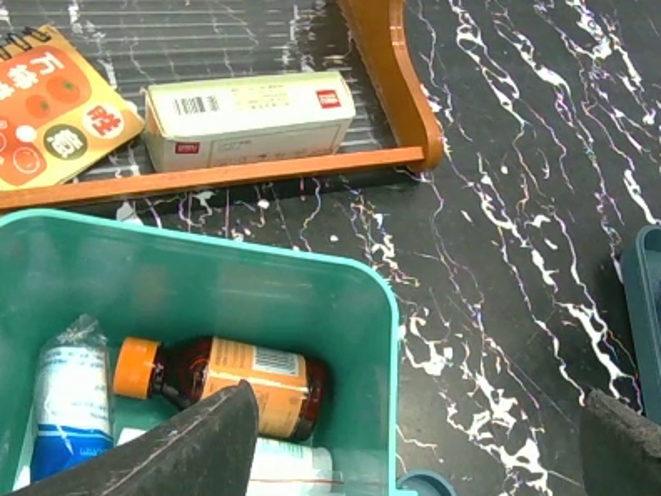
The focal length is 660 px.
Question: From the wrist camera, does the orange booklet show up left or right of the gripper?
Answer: left

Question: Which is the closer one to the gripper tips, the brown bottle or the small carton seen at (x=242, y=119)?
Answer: brown bottle

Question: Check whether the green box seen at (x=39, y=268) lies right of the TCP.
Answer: nope

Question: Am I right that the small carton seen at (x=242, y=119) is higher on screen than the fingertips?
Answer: yep

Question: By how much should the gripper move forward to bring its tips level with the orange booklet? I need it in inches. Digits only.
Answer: 9.3

